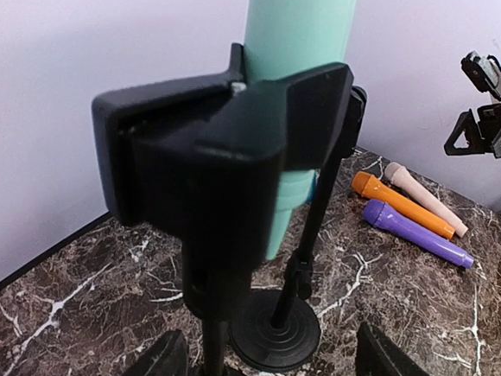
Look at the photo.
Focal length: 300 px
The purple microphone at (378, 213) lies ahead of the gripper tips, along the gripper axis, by 366 millimeters.
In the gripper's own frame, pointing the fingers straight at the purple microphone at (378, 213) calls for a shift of 193 millimeters to the right and 154 millimeters down.
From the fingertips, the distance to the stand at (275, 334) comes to 250 millimeters.
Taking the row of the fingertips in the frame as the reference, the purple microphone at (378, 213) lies above it.
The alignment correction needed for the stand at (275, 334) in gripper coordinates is 8 millimeters to the right and 196 millimeters down.
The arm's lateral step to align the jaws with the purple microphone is 193 millimeters to the right.
